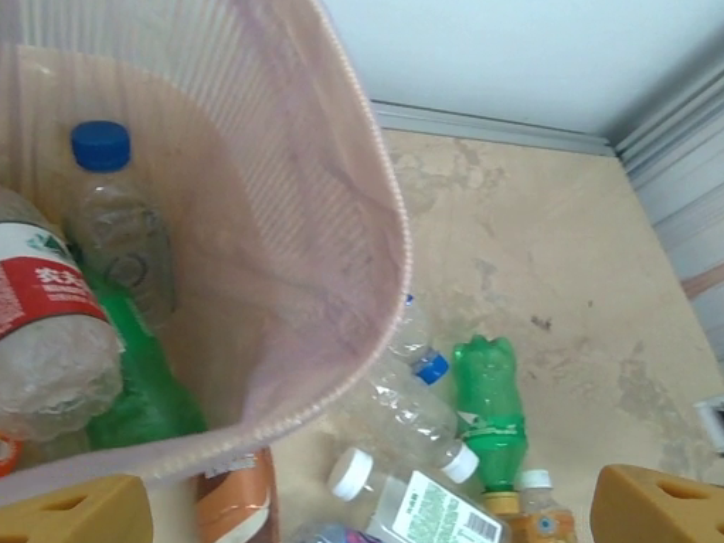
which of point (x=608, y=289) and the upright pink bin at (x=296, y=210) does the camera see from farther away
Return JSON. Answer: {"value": "point (x=608, y=289)"}
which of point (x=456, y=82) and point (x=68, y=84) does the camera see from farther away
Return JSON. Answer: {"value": "point (x=456, y=82)"}
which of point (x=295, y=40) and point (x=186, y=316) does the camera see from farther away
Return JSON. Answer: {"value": "point (x=186, y=316)"}
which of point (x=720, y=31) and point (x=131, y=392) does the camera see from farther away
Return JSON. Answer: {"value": "point (x=720, y=31)"}
